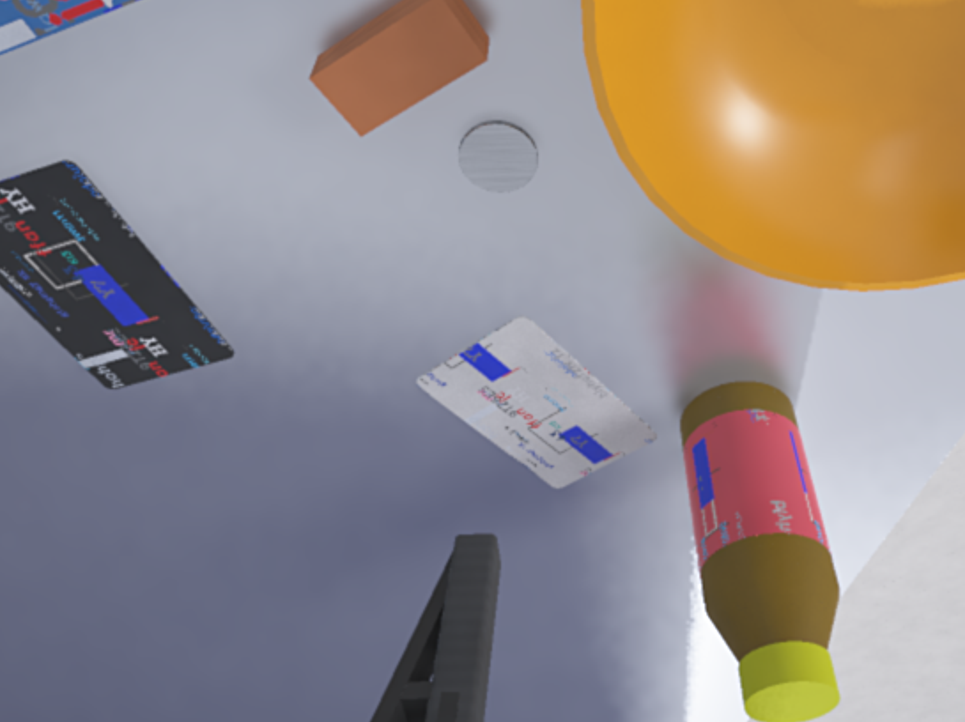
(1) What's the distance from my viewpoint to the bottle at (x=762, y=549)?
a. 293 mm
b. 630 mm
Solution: a.
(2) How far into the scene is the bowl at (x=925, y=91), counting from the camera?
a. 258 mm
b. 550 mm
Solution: a.
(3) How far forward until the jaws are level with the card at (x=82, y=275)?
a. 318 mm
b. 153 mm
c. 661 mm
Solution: b.
